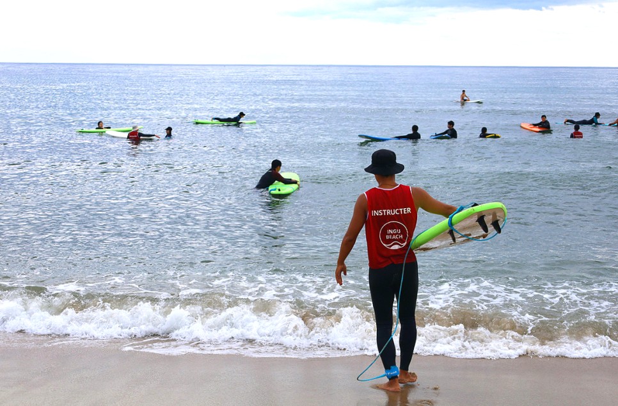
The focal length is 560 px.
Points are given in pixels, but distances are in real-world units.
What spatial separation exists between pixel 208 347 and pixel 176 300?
1839 millimetres

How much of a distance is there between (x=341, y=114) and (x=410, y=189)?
40582 millimetres

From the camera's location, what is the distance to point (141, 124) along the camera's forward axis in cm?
3878

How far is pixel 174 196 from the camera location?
1530 centimetres

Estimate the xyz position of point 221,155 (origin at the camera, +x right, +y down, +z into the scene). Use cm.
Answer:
(-361, -195, 2314)

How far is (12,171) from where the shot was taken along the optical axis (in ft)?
61.5

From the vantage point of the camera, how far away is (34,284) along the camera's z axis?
8.59 metres

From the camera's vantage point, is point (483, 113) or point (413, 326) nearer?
point (413, 326)

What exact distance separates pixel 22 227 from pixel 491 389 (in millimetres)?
10559

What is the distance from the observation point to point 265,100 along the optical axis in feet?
208

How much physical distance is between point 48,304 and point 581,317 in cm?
706

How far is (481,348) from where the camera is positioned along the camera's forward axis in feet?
19.8

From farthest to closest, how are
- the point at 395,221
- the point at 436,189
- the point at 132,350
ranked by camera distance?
the point at 436,189, the point at 132,350, the point at 395,221

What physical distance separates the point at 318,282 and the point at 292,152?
54.9ft

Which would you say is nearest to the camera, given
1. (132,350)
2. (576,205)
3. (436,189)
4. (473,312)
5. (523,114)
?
(132,350)

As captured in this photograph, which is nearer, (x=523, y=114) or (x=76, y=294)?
(x=76, y=294)

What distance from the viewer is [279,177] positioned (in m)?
15.6

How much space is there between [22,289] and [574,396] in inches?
292

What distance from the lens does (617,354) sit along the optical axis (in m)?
5.98

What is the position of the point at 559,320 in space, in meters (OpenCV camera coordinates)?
(3.17, 1.49, 7.08)

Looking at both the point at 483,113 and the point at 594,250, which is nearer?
the point at 594,250

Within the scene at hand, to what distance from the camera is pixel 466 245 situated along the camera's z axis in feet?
34.5

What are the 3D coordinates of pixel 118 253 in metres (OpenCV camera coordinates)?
(-3.50, 0.92, 10.26)
